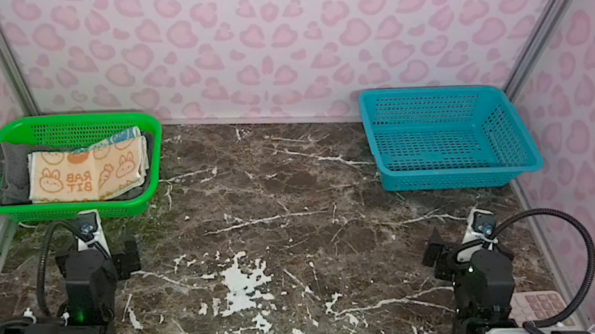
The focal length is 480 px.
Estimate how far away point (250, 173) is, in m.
1.129
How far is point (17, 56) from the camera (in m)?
1.110
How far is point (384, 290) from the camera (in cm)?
94.0
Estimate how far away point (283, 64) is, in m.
1.147
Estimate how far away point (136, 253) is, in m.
0.858
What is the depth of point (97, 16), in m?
1.035
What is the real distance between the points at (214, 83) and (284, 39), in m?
0.207
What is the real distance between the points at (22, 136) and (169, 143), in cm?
33.6
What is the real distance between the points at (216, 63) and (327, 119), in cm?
33.6
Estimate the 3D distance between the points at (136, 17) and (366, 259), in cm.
70.5
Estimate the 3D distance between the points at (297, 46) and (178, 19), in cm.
27.6
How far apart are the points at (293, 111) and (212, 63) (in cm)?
25.6
